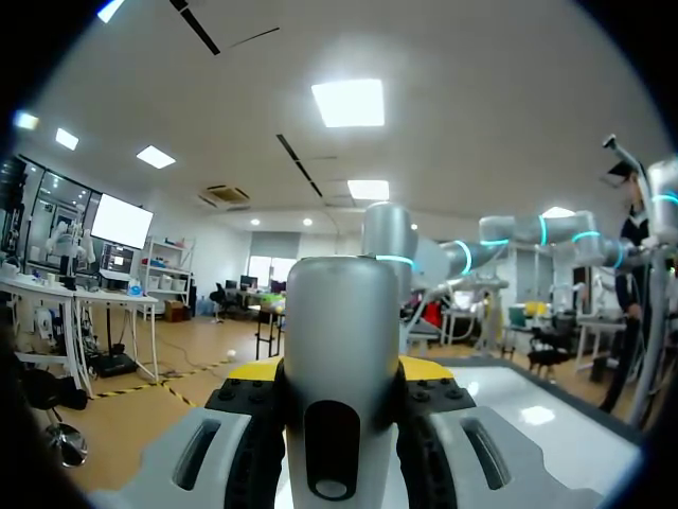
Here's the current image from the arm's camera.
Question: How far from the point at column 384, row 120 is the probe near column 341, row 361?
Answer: 2.34 m

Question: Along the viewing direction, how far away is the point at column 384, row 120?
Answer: 1.88 m

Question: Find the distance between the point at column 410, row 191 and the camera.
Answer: 3.30 m

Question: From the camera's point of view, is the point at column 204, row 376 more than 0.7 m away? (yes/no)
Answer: yes

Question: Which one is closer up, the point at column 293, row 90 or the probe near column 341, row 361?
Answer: the probe near column 341, row 361

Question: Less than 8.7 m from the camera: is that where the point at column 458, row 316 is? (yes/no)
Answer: yes

